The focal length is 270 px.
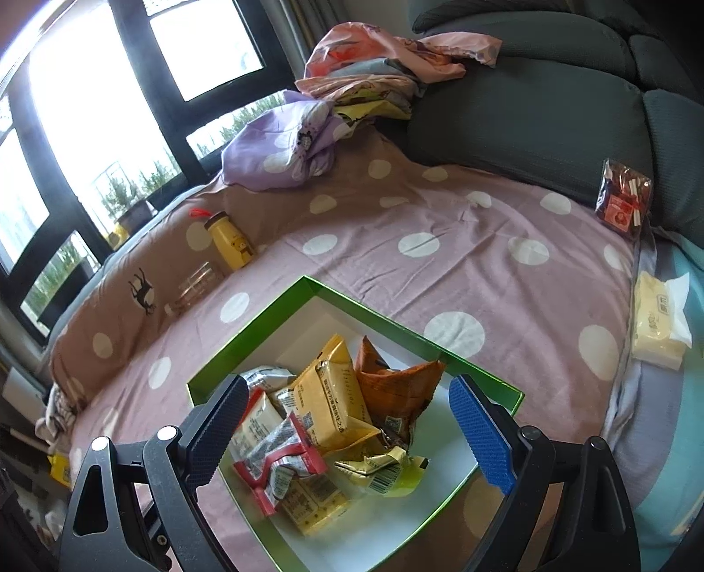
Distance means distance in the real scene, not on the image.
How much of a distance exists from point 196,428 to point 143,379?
1.679 ft

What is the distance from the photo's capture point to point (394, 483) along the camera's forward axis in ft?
0.523

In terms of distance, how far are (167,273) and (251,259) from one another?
217 mm

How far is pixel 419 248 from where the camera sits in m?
0.412

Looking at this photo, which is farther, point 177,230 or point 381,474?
point 177,230

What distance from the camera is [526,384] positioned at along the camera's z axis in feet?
0.694

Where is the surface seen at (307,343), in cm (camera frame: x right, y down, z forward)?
(-5.4, 5.4, 34.3)

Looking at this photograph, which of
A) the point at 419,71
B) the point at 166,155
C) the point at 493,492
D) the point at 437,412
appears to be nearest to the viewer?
the point at 493,492

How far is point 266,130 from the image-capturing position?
578 mm

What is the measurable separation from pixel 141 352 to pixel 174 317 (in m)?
0.128

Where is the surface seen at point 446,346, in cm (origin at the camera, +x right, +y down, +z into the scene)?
(10.3, 4.8, 27.5)

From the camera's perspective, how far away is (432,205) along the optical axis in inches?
19.34

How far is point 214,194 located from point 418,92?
59.5 cm

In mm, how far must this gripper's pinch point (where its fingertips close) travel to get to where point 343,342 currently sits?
89

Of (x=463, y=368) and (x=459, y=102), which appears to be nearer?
(x=463, y=368)

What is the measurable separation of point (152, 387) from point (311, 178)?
0.577 metres

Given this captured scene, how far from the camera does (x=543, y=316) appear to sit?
25.7cm

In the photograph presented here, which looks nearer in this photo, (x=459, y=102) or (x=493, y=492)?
(x=493, y=492)

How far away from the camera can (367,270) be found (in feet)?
1.340

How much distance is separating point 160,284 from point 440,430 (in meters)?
0.637

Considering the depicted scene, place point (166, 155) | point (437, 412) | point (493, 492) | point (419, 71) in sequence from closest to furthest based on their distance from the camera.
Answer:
point (493, 492), point (437, 412), point (419, 71), point (166, 155)

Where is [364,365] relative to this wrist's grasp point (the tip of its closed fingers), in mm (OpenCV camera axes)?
(11, 17, 90)

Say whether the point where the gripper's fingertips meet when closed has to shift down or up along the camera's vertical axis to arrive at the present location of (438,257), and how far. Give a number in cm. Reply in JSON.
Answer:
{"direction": "up", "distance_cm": 10.1}

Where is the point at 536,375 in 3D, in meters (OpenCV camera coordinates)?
(0.182, 0.072, 0.214)

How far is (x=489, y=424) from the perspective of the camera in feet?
0.240

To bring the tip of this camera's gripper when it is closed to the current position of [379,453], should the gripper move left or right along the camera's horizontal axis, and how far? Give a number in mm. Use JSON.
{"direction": "right", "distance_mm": 21}

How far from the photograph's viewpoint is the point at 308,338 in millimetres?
347
